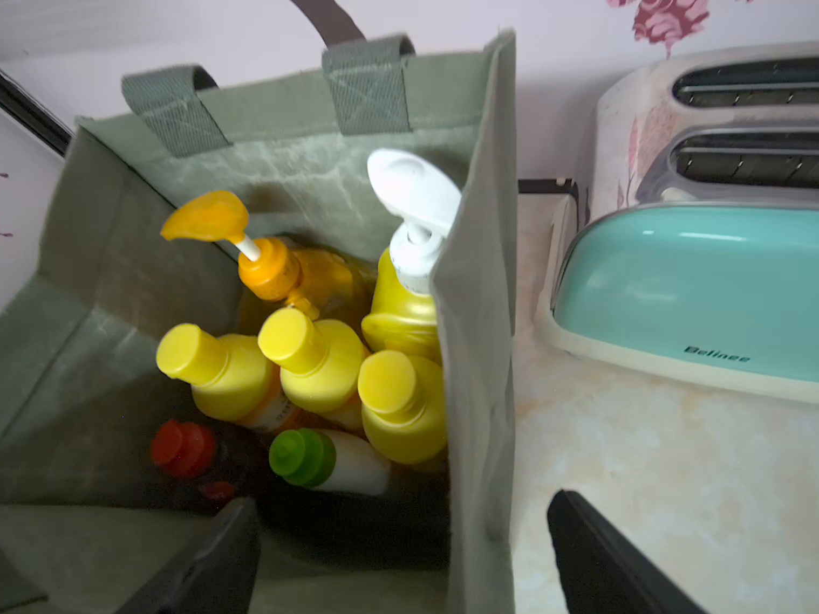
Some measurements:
Q1. Should the gripper move to the right or to the left in order to line up with the toaster at (741, 291)?
A1. right

Q2. In the frame, is the dish soap at (314, 364) left or right of the gripper jaws?
A2. left

Q3. If the gripper travels 70 millimetres the way it's pointing, do its fingertips pass the point level with the dish soap at (314, 364)? Return a boolean.
A3. false

